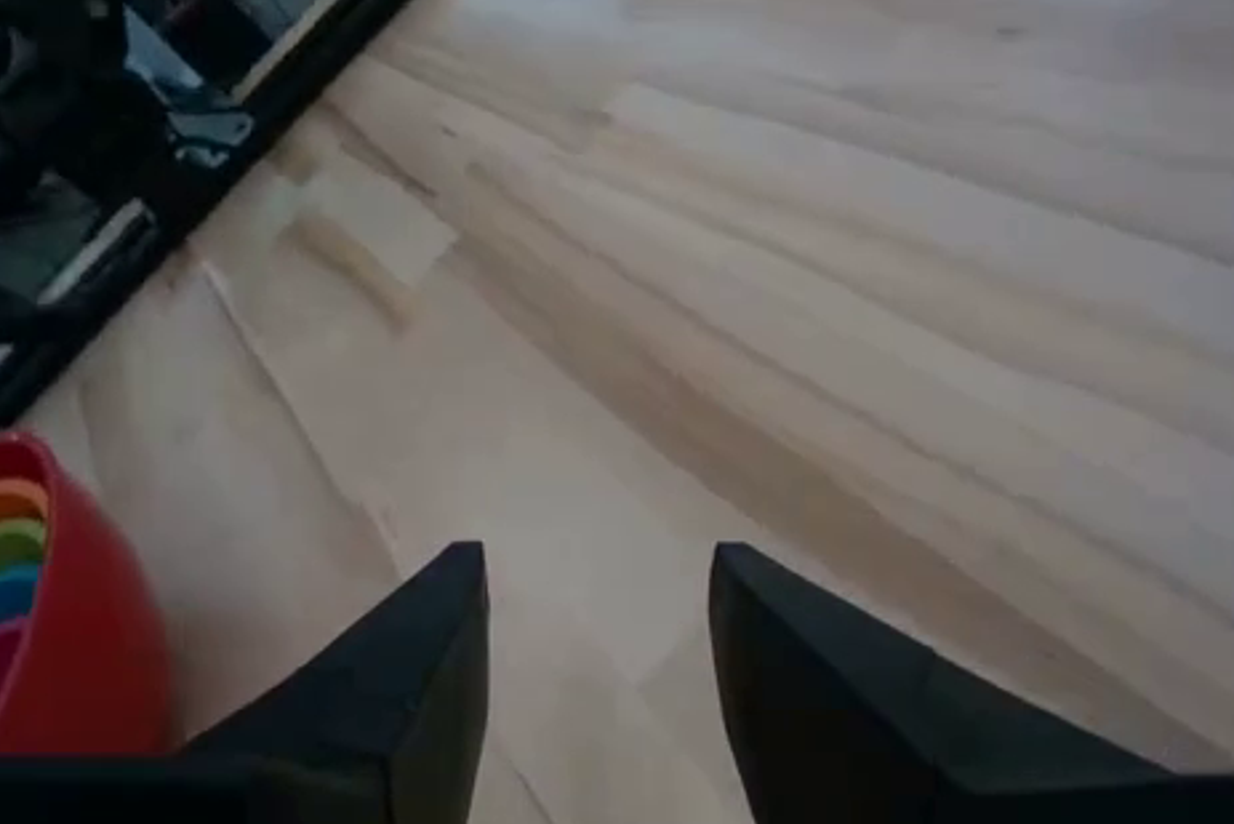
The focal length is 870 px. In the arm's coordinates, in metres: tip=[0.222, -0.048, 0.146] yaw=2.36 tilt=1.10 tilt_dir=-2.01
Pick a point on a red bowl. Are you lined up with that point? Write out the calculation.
Red bowl: pixel (83, 700)
Where the gripper would land if lowered straight down: (902, 819)
Gap right in the picture ≈ -0.251 m
Gap up in the picture ≈ 0.054 m
Picture right, in the arm's axes = (cos(yaw), sin(yaw)) = (cos(2.36), sin(2.36)) = (-0.710, 0.704)
Picture up, in the arm's axes = (-sin(yaw), cos(yaw)) = (-0.704, -0.710)
Move = gap right × picture right + gap up × picture up = -0.251 × (-0.710, 0.704) + 0.054 × (-0.704, -0.710) = (0.140, -0.215) m
Goal = tip + move = (0.222, -0.048) + (0.140, -0.215) = (0.362, -0.263) m
Distance to move = √(0.140² + (-0.215)²) = 0.257 m
Lined up (within 0.02 m)? 0.257 ≥ 0.02, so no
